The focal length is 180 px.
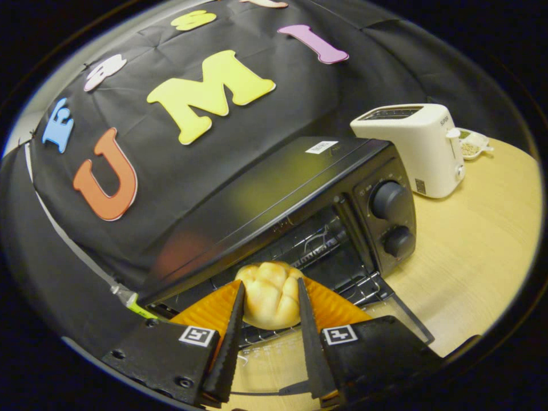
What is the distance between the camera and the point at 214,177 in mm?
468

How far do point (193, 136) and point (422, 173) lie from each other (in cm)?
53.5

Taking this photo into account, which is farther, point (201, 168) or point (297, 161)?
point (201, 168)

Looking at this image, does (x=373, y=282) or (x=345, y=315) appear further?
(x=373, y=282)

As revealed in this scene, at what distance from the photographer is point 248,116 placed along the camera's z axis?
1.475ft

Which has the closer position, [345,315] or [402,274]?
[345,315]

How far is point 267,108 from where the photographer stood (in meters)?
0.451

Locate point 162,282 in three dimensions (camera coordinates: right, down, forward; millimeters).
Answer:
(-101, 80, 130)

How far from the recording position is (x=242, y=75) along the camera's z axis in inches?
16.44

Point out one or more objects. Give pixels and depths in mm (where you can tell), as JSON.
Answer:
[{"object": "black toaster oven", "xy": [295, 211], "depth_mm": 114}, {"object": "white toaster", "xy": [415, 149], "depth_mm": 186}, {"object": "wooden desk", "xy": [478, 251]}]

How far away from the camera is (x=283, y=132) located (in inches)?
18.49

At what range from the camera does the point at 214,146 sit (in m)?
0.454

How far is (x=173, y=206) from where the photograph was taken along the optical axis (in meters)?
0.466

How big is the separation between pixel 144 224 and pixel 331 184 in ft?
1.853

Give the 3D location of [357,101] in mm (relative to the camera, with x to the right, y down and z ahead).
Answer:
(287, -413, 483)

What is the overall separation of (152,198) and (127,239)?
0.672ft

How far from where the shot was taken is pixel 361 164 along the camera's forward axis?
112mm

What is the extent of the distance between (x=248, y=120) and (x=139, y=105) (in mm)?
395
